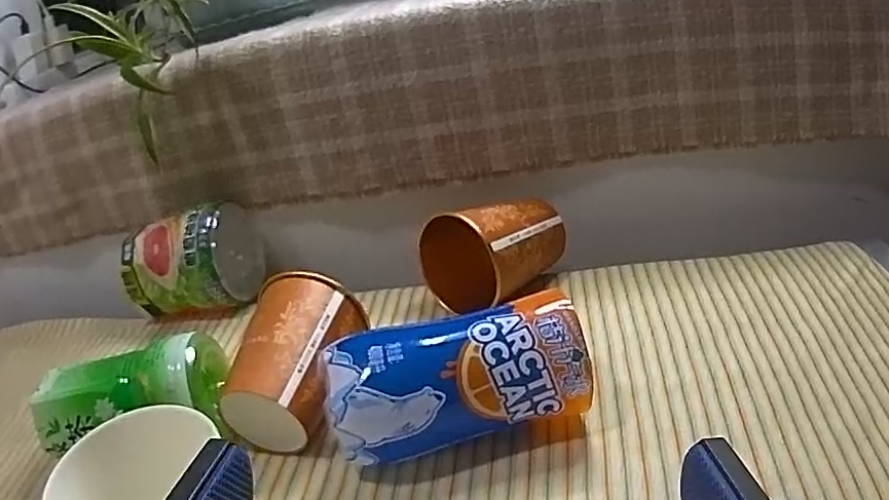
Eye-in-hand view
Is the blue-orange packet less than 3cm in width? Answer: No.
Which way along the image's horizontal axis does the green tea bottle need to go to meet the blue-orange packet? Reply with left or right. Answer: right
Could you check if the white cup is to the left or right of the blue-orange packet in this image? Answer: left
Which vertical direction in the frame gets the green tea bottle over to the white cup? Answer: down
